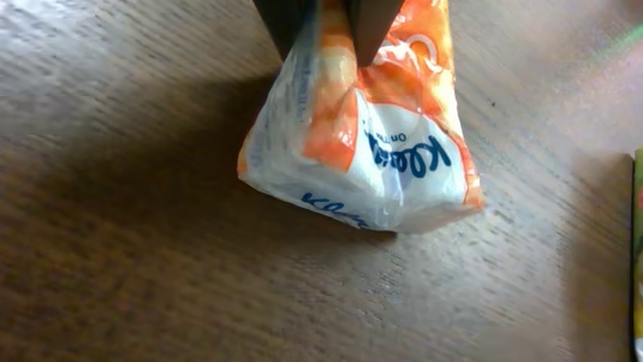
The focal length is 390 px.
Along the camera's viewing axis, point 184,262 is 77 millimeters out.
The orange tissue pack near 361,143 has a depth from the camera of 77 millimeters.
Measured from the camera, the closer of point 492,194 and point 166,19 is point 166,19.
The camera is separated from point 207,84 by 94 millimeters.
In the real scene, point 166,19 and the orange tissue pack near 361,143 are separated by 58 millimeters, point to point.
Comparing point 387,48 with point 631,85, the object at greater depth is point 631,85.
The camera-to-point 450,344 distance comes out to 104 millimeters.
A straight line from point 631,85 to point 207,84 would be 281 millimeters long.
